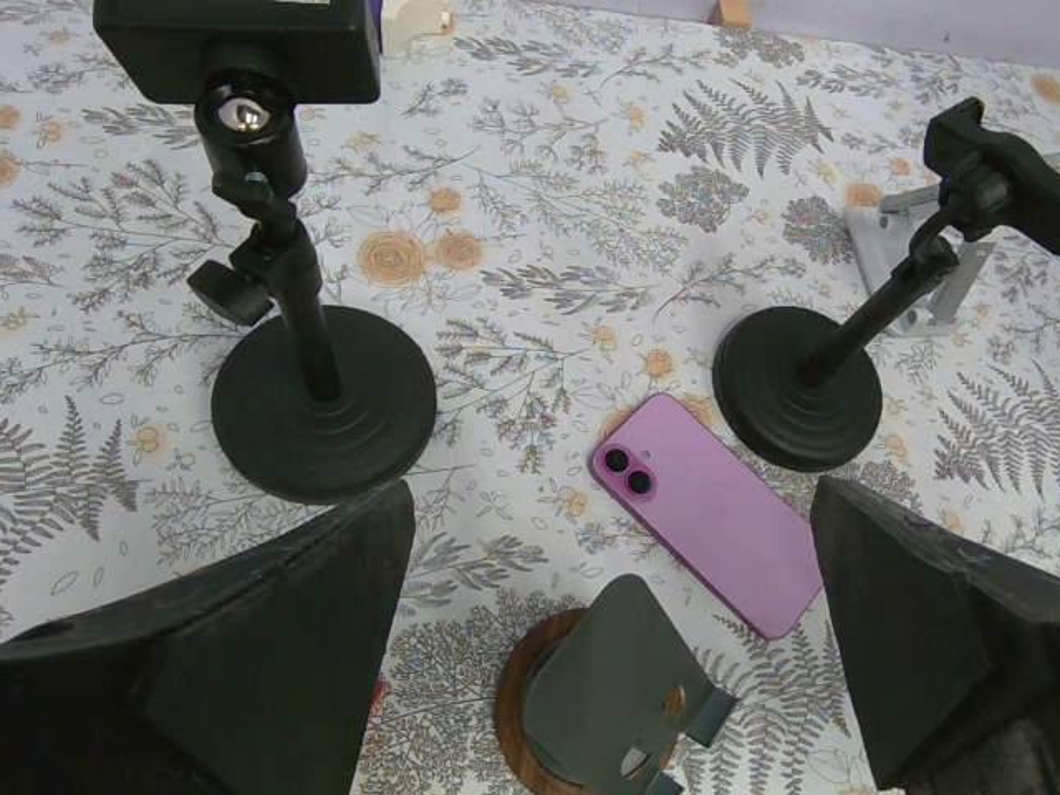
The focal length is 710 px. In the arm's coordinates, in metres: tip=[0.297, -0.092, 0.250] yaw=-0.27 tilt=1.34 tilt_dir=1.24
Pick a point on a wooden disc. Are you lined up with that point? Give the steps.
Wooden disc: at (519, 761)
Where the gripper would land, going straight down: (502, 646)
Error right in the picture ≈ 0.011 m
Error up in the picture ≈ -0.052 m
Picture right, in the arm's axes = (cos(yaw), sin(yaw)) = (cos(-0.27), sin(-0.27)) = (0.964, -0.267)
Picture up, in the arm's axes = (-sin(yaw), cos(yaw)) = (0.267, 0.964)
Move = error right × picture right + error up × picture up = 0.011 × (0.964, -0.267) + (-0.052) × (0.267, 0.964) = (-0.003, -0.053) m
Goal = tip + move = (0.297, -0.092) + (-0.003, -0.053) = (0.294, -0.145) m
Distance to move = √((-0.003)² + (-0.053)²) = 0.053 m
Lined up (within 0.02 m)? 0.053 ≥ 0.02, so no
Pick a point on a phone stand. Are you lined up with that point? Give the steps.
Phone stand: at (607, 688)
Where the gripper would land, going straight down: (502, 646)
Error right in the picture ≈ 0.031 m
Error up in the picture ≈ -0.027 m
Picture right, in the arm's axes = (cos(yaw), sin(yaw)) = (cos(-0.27), sin(-0.27)) = (0.964, -0.267)
Picture up, in the arm's axes = (-sin(yaw), cos(yaw)) = (0.267, 0.964)
Move = error right × picture right + error up × picture up = 0.031 × (0.964, -0.267) + (-0.027) × (0.267, 0.964) = (0.023, -0.034) m
Goal = tip + move = (0.297, -0.092) + (0.023, -0.034) = (0.320, -0.126) m
Distance to move = √(0.023² + (-0.034)²) = 0.041 m
Lined up (within 0.02 m)? 0.041 ≥ 0.02, so no
